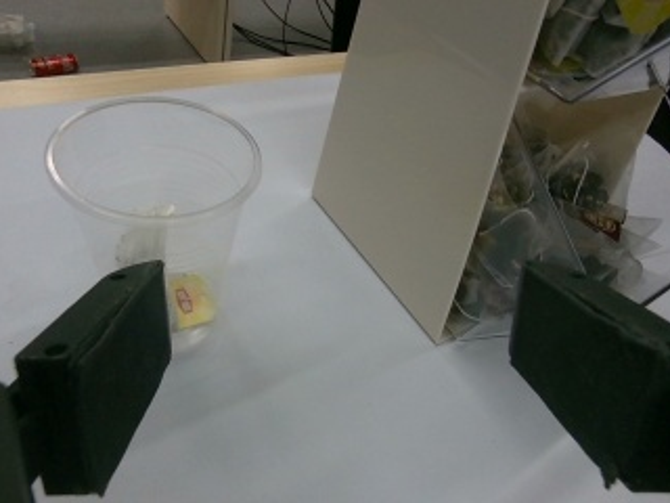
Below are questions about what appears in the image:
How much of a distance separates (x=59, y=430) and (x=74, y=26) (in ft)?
6.850

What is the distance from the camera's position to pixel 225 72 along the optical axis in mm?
419

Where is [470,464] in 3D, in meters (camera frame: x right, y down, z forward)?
(0.059, 0.094, 0.204)

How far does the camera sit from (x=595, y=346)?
0.077 metres

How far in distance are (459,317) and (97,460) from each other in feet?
0.641

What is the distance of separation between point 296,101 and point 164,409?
0.903 feet

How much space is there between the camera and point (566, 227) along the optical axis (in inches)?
7.52

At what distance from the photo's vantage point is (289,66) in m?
0.453

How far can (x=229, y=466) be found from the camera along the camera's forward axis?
17.8 cm

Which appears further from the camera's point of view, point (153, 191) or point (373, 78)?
point (373, 78)

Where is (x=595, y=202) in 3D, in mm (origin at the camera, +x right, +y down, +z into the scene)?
(143, -27, 259)

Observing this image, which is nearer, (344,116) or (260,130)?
(344,116)

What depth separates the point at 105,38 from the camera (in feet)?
5.480

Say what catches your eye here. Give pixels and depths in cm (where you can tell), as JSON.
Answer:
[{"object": "clear plastic cup", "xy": [153, 198]}, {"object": "red can", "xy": [53, 66], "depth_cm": 141.6}]

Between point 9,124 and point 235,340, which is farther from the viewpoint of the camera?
point 9,124

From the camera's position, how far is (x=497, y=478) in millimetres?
202

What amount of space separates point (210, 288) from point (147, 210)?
0.044 meters

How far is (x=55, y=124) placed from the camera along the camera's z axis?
0.955 ft
